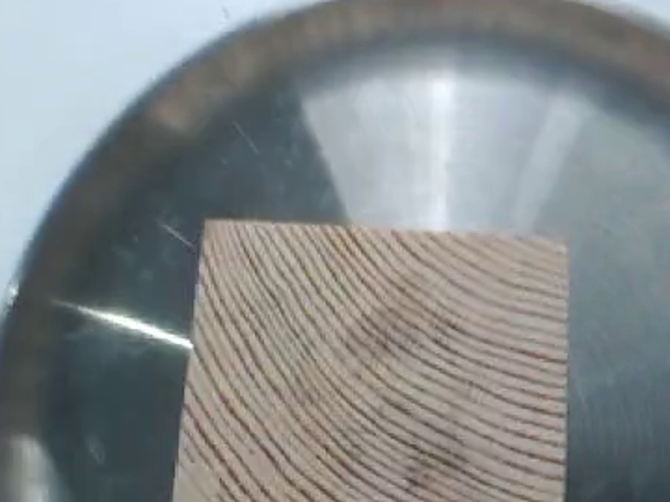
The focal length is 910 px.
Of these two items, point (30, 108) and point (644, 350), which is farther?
point (30, 108)

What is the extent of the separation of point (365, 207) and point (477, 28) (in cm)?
6.5

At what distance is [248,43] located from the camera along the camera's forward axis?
0.285 meters

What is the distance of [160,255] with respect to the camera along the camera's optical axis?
0.941ft

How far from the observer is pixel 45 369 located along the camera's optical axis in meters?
0.282

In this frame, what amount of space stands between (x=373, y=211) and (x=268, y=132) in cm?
4.2

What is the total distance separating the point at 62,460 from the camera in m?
0.280

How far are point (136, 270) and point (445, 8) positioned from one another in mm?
126

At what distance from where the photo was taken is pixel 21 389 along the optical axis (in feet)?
0.920

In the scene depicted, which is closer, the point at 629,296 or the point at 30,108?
the point at 629,296

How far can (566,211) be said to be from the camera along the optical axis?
268 mm

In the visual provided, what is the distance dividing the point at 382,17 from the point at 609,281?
0.104 m

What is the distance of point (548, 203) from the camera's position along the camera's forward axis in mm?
270

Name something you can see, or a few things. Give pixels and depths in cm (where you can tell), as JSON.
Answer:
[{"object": "cube", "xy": [378, 422]}, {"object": "plate", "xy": [108, 218], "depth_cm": 28.6}]

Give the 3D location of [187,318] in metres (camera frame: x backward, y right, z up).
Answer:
(-0.283, -0.045, -0.020)

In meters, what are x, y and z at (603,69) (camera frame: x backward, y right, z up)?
(-0.269, 0.080, 0.054)

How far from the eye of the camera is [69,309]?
0.932 ft
